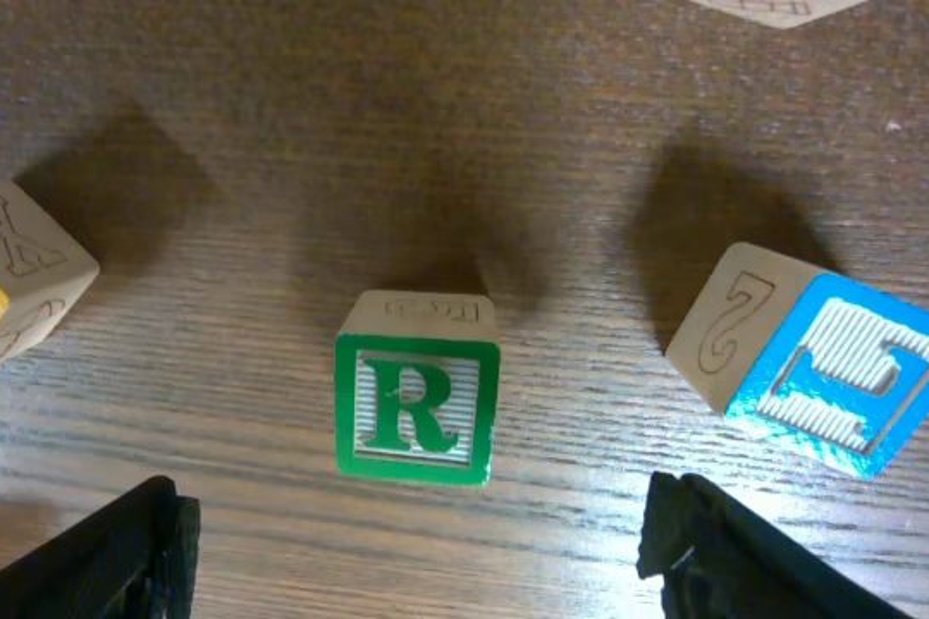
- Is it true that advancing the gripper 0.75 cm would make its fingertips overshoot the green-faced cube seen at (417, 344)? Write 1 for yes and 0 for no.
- 0
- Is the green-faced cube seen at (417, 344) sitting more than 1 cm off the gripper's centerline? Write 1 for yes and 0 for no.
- 1
